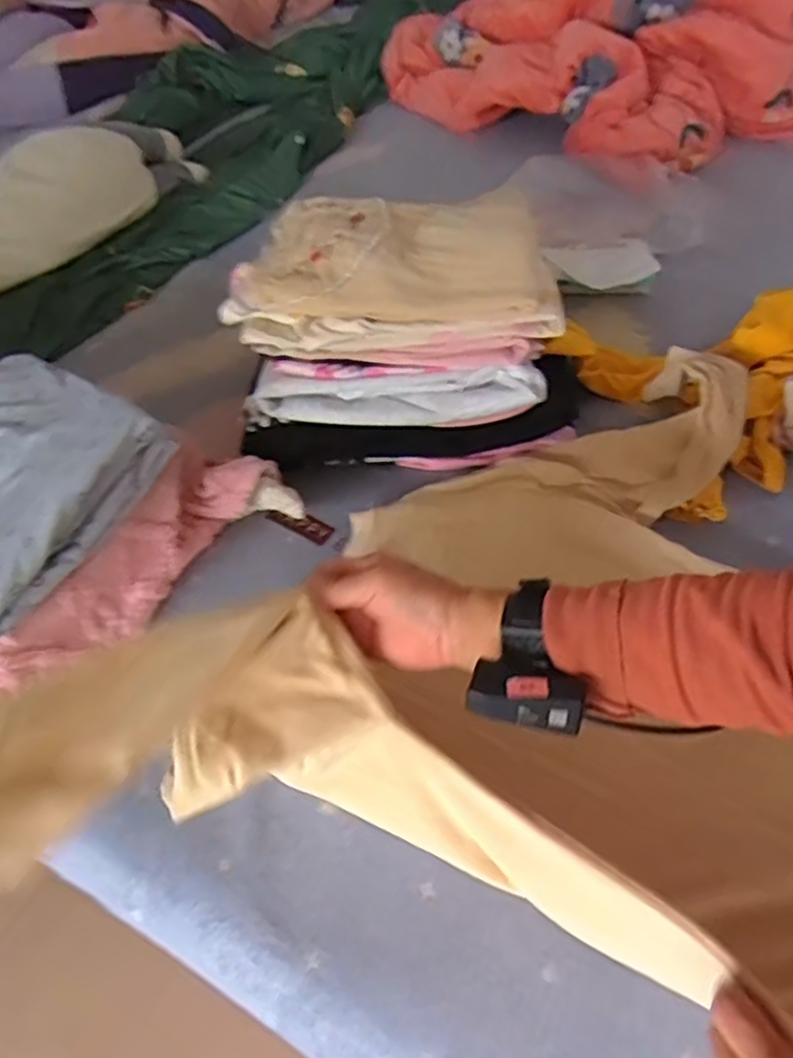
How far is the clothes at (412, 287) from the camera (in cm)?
76.7
